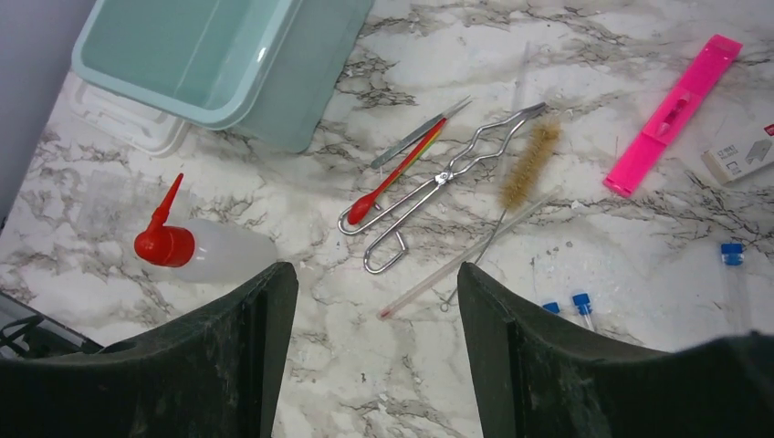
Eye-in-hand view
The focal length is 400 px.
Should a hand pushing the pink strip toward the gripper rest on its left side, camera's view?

no

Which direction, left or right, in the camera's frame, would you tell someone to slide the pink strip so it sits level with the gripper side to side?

left

